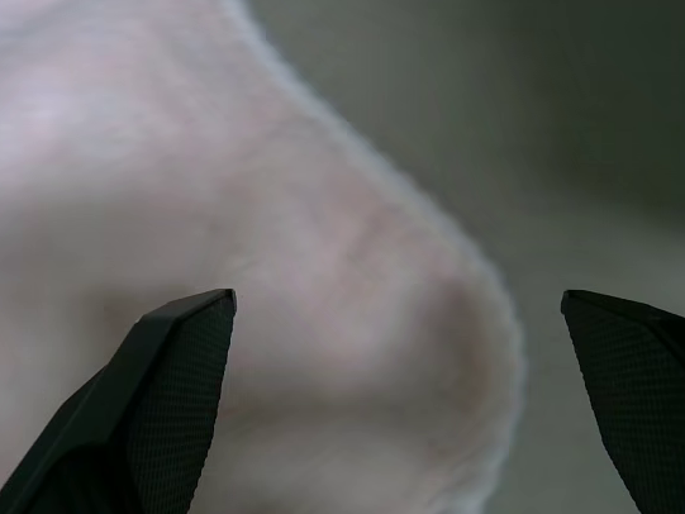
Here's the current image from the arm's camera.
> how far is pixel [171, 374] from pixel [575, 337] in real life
7.6 cm.
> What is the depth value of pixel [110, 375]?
6.7 cm.
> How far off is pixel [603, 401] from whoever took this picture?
8.9 cm.
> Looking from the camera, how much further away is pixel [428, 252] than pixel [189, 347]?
4.9 cm.
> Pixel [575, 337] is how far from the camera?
9.9 cm.
